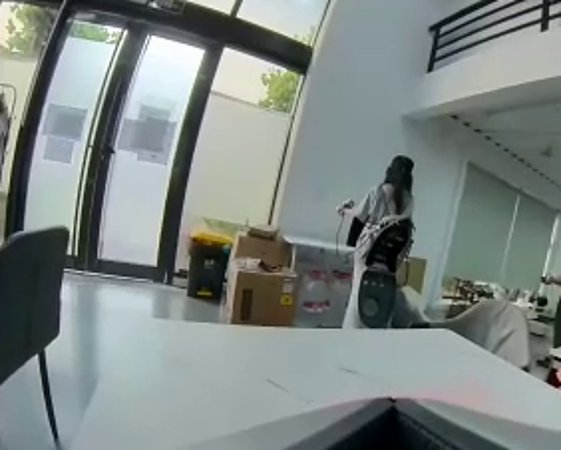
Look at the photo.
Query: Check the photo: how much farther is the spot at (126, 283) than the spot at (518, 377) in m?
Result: around 2.31m
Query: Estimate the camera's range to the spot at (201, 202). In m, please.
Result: around 2.92m
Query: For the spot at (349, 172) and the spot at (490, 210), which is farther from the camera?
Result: the spot at (490, 210)
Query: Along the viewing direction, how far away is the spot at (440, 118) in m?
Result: around 3.07m
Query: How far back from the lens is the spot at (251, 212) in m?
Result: around 3.01m
